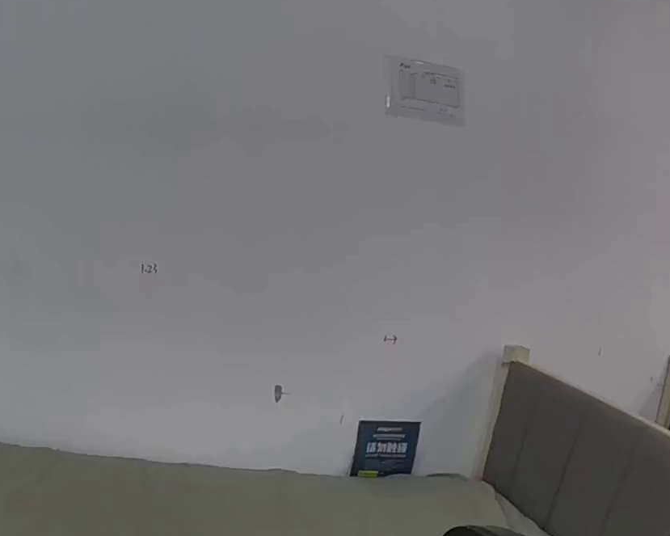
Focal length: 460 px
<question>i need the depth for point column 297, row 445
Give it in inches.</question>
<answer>44.0</answer>
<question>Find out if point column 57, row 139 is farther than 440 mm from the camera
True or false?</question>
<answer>True.</answer>
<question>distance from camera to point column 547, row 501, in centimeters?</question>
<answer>85.1</answer>
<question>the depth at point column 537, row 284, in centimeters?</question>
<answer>125.1</answer>
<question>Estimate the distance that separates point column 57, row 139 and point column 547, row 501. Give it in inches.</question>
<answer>54.9</answer>
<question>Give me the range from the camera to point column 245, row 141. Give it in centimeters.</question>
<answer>106.7</answer>
